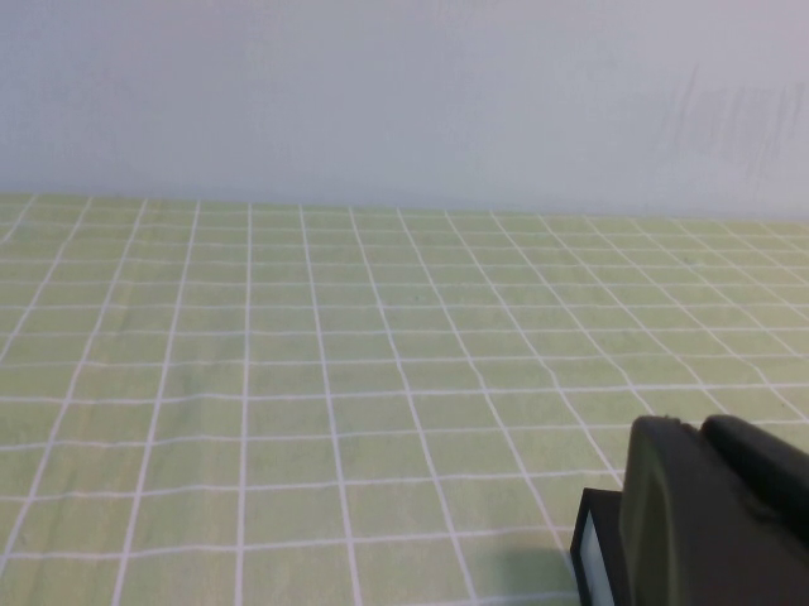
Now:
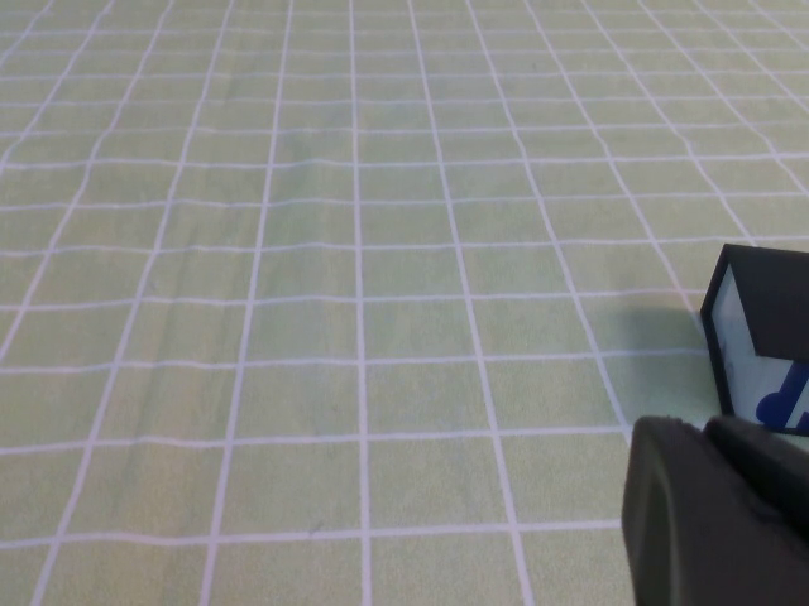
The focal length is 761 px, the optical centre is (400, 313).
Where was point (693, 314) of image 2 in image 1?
[563, 553]
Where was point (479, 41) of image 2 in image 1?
[367, 273]
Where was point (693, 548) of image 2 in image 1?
on the gripper
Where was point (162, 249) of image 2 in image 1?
[37, 496]
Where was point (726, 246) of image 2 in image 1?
[585, 490]
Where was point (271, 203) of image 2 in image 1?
[155, 442]
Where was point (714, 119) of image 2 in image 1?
[577, 351]
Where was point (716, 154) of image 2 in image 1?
[579, 386]
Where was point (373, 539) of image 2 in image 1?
out of view
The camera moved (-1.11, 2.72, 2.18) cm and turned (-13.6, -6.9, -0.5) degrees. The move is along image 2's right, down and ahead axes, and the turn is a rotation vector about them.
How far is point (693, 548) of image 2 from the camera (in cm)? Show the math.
In image 1: it moves with the camera, so can't triangulate
Depth by eye ≈ 7.7 cm
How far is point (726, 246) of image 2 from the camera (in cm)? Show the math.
In image 1: (585, 490)
Lens distortion: small
Corrected for the turn = (585, 490) rotated by (13.6, 6.9, 0.5) degrees = (679, 311)
Disparity in y = 311 - 246 = 65 px
Pixels from centre = 311 - 313 = -2 px
Depth = (focal length × move down - pixels from centre × move ahead) / disparity = (761 × 2.72 - (-2) × 2.18) / 65 = (2069.92 - (-4.36)) / 65 = 2074.28 / 65 = 31.9 cm
